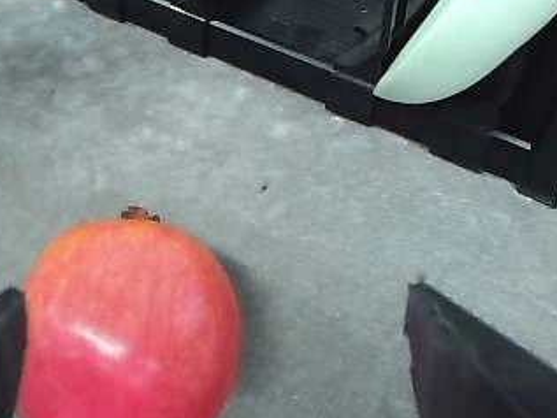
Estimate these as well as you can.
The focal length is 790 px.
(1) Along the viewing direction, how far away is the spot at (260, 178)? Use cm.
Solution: 35 centimeters
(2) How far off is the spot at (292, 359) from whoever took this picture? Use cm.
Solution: 30 centimeters
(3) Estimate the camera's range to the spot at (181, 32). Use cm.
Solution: 39 centimeters
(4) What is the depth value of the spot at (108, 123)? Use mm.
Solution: 372 millimeters
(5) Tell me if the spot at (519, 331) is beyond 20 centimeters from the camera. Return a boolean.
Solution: True
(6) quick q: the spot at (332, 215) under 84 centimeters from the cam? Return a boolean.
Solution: True
